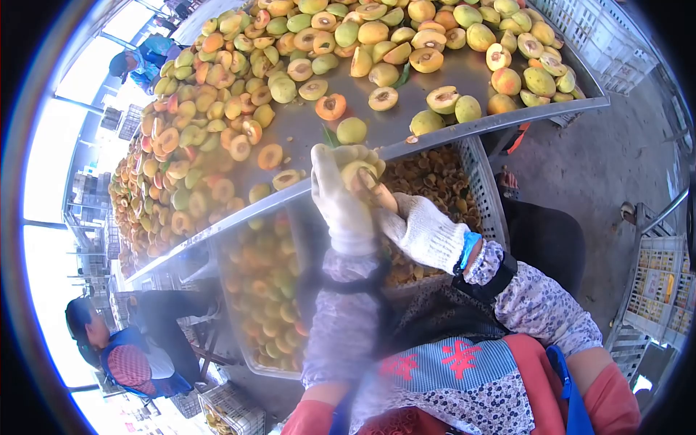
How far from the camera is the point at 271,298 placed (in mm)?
557

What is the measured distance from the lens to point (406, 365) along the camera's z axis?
212 mm

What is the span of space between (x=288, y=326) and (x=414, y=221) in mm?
500

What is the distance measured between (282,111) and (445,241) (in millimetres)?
420

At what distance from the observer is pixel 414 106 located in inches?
14.37

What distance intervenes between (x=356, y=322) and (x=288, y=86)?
0.453 m

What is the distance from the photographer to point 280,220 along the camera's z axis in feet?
1.808

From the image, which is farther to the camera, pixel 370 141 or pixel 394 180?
pixel 394 180

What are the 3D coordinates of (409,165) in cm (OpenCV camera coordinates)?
(12.9, -16.8, 64.3)

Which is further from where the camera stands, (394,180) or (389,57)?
(394,180)

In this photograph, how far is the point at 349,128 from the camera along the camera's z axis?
35.1 cm

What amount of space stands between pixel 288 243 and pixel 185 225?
28.1 cm

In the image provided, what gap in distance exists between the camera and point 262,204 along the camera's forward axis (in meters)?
0.357

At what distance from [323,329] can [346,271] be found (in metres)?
0.091

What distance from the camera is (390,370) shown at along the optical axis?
0.215 meters

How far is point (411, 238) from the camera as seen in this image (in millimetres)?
247

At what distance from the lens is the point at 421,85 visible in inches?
14.19

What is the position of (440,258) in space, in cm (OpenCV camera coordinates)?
(8.2, 4.1, 23.6)

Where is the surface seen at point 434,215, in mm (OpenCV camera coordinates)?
(79, -8, 254)

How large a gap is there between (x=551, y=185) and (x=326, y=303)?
2.474 ft
